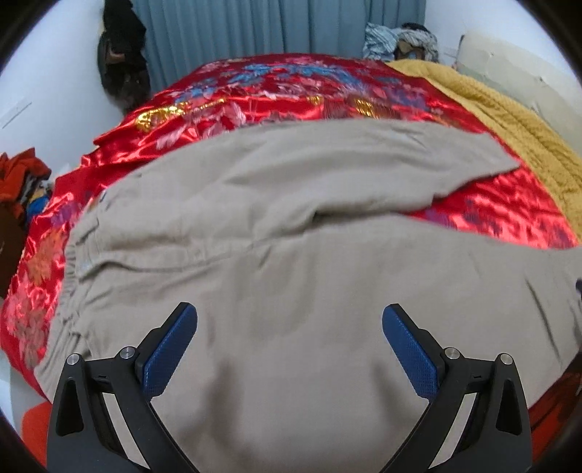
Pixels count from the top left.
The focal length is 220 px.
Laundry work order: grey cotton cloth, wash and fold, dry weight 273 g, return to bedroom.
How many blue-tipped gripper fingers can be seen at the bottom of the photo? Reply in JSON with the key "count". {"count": 2}
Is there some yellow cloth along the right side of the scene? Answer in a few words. Yes, there is.
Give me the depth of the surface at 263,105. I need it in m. 0.364 meters
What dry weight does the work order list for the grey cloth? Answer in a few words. 273 g
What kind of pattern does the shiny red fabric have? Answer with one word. Floral
